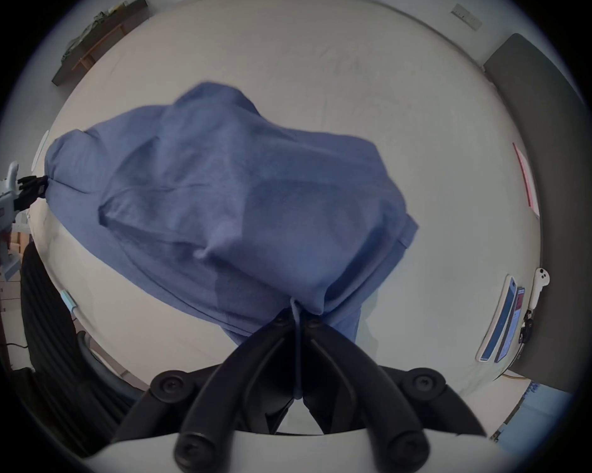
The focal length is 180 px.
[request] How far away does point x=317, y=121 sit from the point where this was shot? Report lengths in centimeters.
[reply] 14.4 cm
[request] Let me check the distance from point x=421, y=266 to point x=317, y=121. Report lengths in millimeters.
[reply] 175 mm
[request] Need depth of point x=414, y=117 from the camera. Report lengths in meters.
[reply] 0.154 m
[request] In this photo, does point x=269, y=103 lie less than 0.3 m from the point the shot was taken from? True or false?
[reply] True
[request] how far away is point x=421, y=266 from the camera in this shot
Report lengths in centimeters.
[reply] 15.1 cm
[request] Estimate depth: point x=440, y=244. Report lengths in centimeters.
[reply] 14.8 cm
